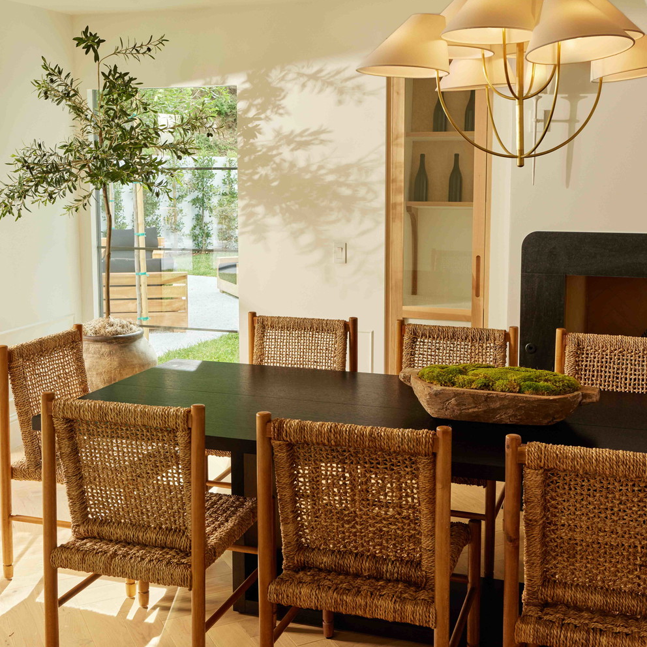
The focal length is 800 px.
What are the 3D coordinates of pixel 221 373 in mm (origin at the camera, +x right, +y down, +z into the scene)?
(-411, 201, 3215)

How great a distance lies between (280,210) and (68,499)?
2.95 meters

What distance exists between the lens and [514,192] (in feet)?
14.0

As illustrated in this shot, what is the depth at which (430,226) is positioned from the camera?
15.4 ft

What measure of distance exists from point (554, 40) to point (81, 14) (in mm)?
4010

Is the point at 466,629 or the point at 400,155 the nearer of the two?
the point at 466,629

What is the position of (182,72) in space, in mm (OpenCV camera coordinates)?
(-880, -1563, 4972)

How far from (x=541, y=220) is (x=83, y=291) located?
3066 millimetres

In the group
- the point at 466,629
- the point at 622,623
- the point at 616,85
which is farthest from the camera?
the point at 616,85

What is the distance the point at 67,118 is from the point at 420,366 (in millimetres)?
3155

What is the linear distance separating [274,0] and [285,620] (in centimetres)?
360

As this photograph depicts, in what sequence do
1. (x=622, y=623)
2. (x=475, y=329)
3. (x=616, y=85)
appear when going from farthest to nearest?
(x=616, y=85) → (x=475, y=329) → (x=622, y=623)

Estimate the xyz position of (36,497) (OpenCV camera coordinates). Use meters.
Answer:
(-1.43, 0.87, 3.99)

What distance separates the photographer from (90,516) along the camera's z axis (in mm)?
2292

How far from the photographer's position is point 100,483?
2.23 metres

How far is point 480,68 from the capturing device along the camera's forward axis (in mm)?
2670

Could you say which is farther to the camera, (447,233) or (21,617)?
(447,233)

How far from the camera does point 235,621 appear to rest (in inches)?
111

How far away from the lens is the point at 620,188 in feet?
13.4

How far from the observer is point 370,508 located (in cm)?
199

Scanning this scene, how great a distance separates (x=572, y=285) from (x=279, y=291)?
1.76 meters

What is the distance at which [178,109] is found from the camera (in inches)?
200

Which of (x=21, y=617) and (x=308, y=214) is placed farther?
(x=308, y=214)
